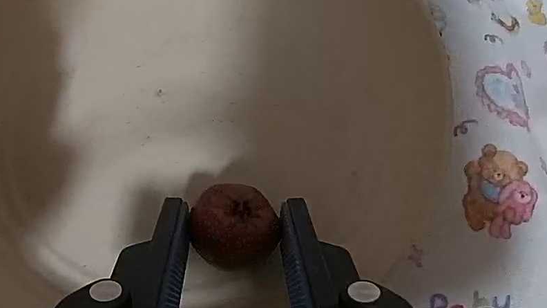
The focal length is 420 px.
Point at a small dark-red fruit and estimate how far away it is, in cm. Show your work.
Position in the image: (235, 225)
Edge pixels: (234, 183), (234, 270)
Apparent size = 270 - 183 = 87 px
Actual size ≈ 2.5 cm
Distance from the camera = focal length * actual size / apparent size = 420 * 2.5 / 87 = 12.1 cm
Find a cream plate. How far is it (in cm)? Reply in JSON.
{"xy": [206, 21], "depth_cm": 17.1}
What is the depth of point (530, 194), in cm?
12.2
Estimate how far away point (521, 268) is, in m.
0.113
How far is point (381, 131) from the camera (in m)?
0.133
